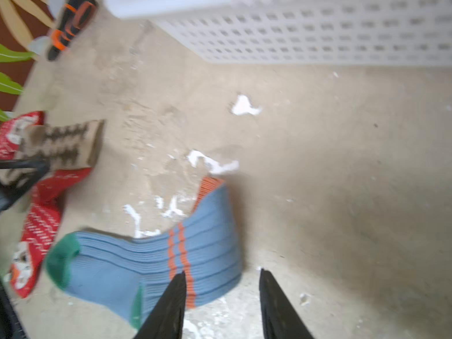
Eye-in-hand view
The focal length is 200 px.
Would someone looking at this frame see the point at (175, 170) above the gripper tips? yes
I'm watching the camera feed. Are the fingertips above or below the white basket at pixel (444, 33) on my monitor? below
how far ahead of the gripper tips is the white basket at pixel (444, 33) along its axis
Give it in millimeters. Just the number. 65
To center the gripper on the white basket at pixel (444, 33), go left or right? right
